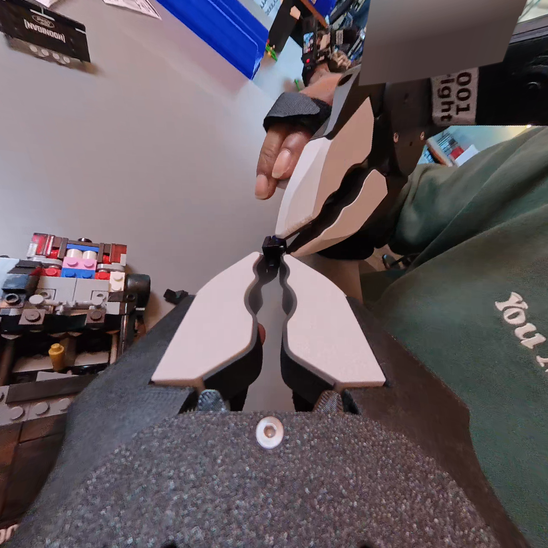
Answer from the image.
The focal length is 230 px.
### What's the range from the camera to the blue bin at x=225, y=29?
18.4 in

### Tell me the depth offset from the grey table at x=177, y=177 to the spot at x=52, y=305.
-5.5 in

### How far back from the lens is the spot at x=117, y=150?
9.0 in

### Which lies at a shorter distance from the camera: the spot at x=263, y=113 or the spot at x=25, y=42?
the spot at x=25, y=42

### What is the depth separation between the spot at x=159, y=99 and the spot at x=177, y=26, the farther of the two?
5.0 in

